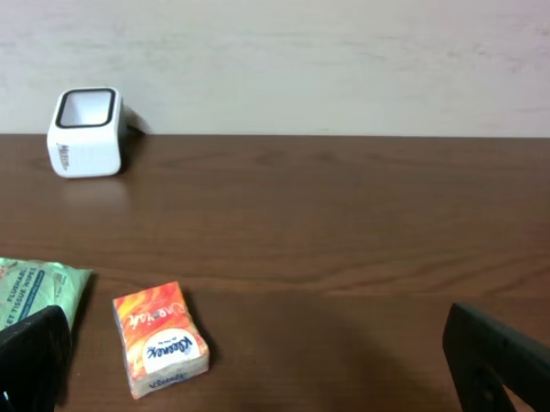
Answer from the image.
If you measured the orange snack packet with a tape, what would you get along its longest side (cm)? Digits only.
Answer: 6.9
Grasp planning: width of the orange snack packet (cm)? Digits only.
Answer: 4.8
